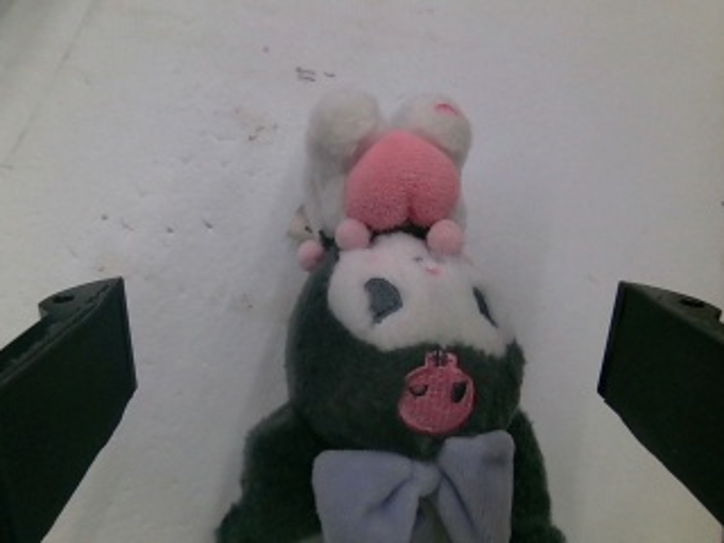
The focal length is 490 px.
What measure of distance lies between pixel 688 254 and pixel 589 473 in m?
0.086

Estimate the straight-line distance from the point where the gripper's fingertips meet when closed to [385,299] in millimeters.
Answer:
6

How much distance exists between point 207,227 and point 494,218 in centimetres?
10.4

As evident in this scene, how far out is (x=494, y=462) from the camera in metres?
0.113

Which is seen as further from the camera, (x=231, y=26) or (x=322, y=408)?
(x=231, y=26)

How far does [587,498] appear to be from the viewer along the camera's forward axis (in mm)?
156

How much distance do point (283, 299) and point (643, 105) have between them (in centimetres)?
15.9

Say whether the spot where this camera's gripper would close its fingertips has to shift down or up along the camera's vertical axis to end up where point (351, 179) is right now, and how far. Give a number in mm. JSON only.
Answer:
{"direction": "up", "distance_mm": 32}

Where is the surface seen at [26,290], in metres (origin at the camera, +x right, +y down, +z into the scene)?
(-0.119, 0.007, 0.163)

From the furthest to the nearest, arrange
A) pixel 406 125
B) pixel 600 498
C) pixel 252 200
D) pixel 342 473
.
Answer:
1. pixel 252 200
2. pixel 600 498
3. pixel 406 125
4. pixel 342 473

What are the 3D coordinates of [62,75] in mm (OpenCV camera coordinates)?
(-124, -81, 191)

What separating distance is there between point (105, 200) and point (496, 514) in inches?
6.40

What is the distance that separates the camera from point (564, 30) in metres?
0.211

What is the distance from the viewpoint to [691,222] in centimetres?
18.7

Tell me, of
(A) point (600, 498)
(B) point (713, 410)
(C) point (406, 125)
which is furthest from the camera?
(A) point (600, 498)

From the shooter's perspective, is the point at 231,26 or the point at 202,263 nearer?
the point at 202,263

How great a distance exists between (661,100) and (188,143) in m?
0.185

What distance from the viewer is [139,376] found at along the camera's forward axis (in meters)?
0.157

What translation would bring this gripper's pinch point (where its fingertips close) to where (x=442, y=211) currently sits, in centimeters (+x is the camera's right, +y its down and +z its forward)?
(2.1, -2.3, 1.5)

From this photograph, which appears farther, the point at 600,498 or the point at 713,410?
the point at 600,498

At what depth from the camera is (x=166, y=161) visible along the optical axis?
0.596 feet

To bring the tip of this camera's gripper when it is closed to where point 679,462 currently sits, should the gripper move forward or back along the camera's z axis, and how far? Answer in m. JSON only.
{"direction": "back", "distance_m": 0.031}

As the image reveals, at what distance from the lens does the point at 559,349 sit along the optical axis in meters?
0.169

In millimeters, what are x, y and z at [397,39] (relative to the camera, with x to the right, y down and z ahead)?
(14, -96, 205)

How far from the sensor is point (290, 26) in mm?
205

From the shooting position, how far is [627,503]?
156 millimetres

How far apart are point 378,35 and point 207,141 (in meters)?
0.085
